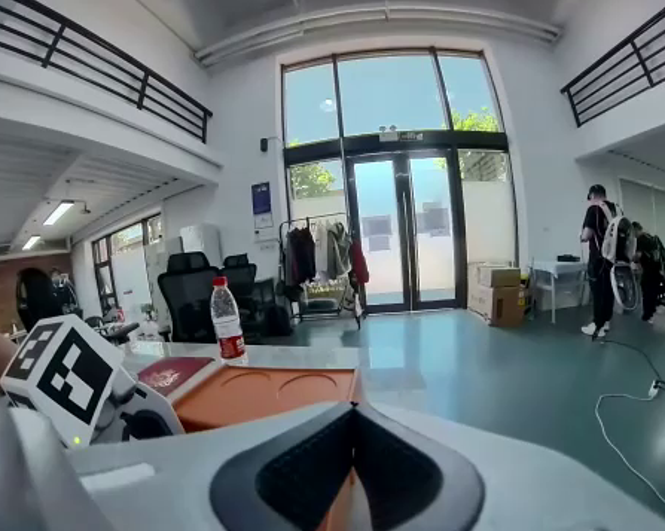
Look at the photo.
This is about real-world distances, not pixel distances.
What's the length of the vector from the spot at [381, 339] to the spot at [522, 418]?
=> about 1.59 metres
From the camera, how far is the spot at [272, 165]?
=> about 3.19 metres
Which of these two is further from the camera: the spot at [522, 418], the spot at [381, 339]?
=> the spot at [381, 339]
